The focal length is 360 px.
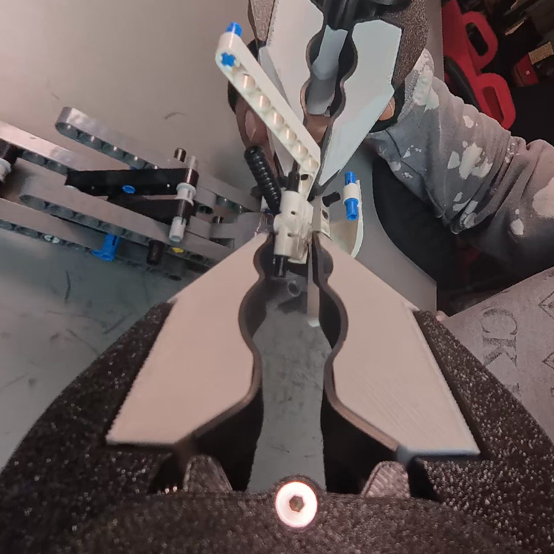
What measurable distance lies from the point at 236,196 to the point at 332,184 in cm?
19.6

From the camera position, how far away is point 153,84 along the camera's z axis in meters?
0.22

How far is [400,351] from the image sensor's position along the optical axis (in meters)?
0.08

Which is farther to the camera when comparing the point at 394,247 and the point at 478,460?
the point at 394,247

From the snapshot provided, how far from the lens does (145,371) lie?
3.09 inches

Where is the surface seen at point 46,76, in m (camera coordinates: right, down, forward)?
(-0.107, -0.095, 0.173)

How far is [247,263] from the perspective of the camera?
0.373ft

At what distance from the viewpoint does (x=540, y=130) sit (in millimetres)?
995

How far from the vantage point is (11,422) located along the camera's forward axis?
0.416 ft

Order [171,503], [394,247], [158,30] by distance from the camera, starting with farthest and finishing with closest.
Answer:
[394,247], [158,30], [171,503]

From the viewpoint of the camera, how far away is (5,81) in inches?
6.31

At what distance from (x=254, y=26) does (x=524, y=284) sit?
1.022 ft

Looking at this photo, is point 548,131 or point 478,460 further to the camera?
point 548,131

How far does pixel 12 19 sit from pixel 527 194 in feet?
1.42

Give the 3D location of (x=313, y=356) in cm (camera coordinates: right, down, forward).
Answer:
(2.6, 5.3, 23.7)

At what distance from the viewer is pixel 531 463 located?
0.06 m

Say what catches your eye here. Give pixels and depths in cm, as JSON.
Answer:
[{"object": "blue pin", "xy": [233, 28], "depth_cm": 10.7}, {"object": "small white sub-assembly", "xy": [293, 216], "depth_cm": 13.2}, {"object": "long white beam", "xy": [268, 110], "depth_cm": 11.9}]

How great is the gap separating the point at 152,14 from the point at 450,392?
0.28m
